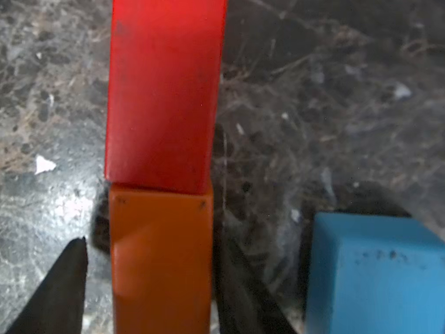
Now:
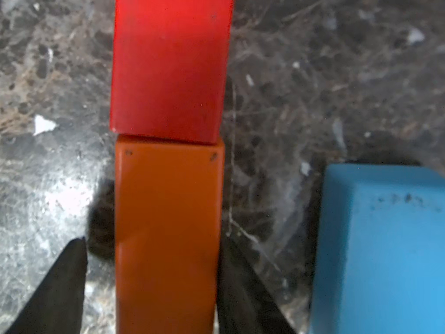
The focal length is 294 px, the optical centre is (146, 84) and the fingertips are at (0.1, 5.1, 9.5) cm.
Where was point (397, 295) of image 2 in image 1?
out of view
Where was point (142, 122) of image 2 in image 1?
[134, 171]
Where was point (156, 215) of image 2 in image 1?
[147, 260]
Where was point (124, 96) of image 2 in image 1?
[117, 147]
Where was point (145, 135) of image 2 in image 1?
[137, 184]
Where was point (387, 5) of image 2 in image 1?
[373, 61]
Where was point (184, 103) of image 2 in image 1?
[174, 155]
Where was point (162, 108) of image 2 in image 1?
[153, 159]
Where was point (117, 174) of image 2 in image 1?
[111, 218]
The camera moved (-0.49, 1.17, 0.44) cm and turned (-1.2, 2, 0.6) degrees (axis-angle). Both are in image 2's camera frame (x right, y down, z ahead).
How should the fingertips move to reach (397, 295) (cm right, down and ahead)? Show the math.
Same point in image 1: out of view, so can't triangulate
Depth ≈ 7.7 cm
Right of the camera ≈ 6.6 cm
Down from the camera ≈ 5.2 cm
From the fingertips = (right, down, depth) - fingertips = (6.6, 5.2, 7.7) - (0.1, 5.1, 9.5) = (6.5, 0.1, -1.8) cm
Between the fingers? no
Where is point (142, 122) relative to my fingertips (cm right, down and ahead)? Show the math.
Same point in image 1: (134, 171)
Lens distortion: small, but non-square pixels can throw off triangulation
Depth ≈ 7.8 cm
Right of the camera = (x - centre x) × depth / focal length = (142 - 146) × 7.8 / 294 = -0.1 cm
Down from the camera = (y - centre y) × depth / focal length = (122 - 84) × 7.8 / 294 = 1.0 cm
From the fingertips = (right, down, depth) - fingertips = (-0.1, 1.0, 7.8) - (0.1, 5.1, 9.5) = (-0.2, -4.1, -1.7) cm
Between the fingers? no
